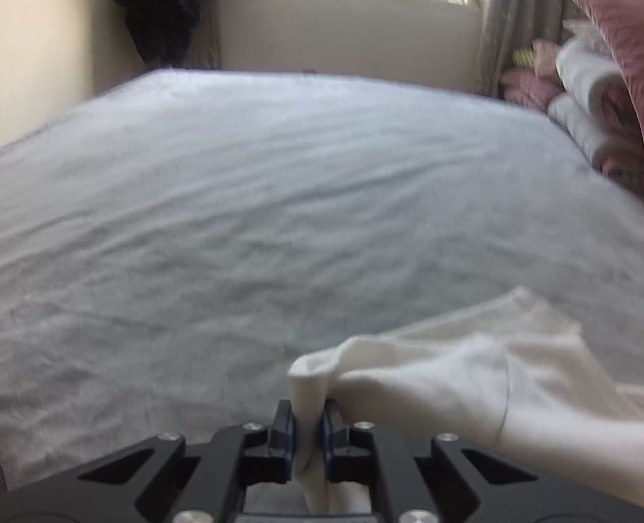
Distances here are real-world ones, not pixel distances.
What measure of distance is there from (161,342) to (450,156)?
1.785 feet

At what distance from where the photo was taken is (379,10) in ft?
6.407

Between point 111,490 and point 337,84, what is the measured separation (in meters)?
1.266

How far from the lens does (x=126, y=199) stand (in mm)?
424

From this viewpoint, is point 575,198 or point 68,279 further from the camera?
point 575,198

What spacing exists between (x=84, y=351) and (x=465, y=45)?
2.430 meters

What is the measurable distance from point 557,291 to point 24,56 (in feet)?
6.850

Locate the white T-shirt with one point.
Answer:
[490, 367]

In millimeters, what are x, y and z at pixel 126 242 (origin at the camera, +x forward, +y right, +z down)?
(347, -192, -24)

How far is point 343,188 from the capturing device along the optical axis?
18.13 inches

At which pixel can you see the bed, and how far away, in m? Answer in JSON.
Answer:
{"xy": [207, 203], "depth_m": 0.414}

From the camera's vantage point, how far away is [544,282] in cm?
33.2

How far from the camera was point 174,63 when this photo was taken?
6.315ft

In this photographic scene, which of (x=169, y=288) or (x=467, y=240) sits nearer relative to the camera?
(x=169, y=288)

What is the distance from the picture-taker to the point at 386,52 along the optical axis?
208.4 centimetres

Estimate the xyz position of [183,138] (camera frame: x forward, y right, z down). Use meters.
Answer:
(0.632, -0.242, -0.226)

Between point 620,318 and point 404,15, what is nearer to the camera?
point 620,318

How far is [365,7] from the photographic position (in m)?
1.958

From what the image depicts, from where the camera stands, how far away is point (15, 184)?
50.8 centimetres
